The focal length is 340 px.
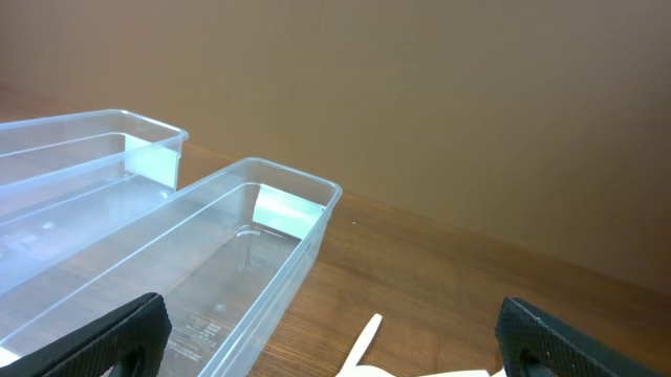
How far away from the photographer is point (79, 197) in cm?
33.6

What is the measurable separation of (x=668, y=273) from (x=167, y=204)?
756mm

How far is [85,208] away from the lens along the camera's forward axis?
0.380 m

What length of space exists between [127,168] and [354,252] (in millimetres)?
300

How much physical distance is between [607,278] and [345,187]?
1.571 ft

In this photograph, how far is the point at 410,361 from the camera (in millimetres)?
325

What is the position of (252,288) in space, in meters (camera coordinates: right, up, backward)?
(-0.086, -0.108, -0.364)

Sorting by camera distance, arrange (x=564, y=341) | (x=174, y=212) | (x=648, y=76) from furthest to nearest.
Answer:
(x=648, y=76)
(x=174, y=212)
(x=564, y=341)

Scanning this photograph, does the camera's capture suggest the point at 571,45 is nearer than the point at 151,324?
No

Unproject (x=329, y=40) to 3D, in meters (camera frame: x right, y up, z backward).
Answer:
(-0.004, 0.242, -0.556)

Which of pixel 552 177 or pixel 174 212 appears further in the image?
pixel 552 177

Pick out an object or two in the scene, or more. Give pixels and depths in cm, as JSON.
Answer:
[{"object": "white spoon handle", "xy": [365, 340], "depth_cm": 33.5}]

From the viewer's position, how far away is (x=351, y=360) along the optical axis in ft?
1.013

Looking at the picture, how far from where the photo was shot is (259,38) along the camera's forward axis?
1.913 feet

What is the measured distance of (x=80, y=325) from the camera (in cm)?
28.1

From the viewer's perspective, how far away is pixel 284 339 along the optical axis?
1.035 ft

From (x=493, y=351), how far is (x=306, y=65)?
49.3cm

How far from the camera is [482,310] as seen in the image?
0.423m
